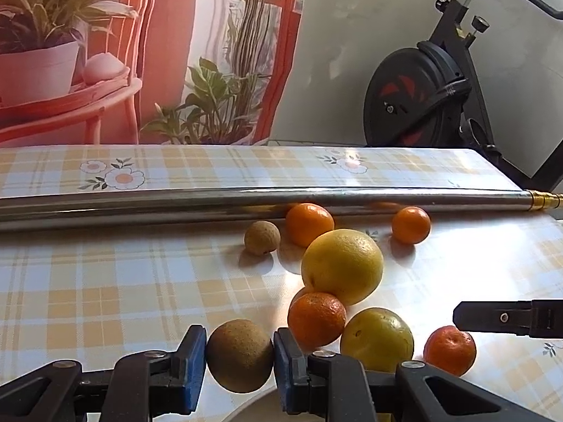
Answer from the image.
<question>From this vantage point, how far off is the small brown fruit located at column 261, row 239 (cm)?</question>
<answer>31.6 centimetres.</answer>
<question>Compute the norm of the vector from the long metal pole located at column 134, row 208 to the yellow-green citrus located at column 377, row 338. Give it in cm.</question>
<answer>20.0 centimetres.</answer>
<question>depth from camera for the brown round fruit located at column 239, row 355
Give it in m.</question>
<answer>0.134 metres.</answer>
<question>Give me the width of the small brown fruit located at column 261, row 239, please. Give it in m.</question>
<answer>0.029 metres.</answer>
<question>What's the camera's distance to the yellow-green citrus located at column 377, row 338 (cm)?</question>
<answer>23.0 centimetres.</answer>
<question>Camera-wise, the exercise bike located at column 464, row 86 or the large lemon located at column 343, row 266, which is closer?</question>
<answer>The large lemon.</answer>
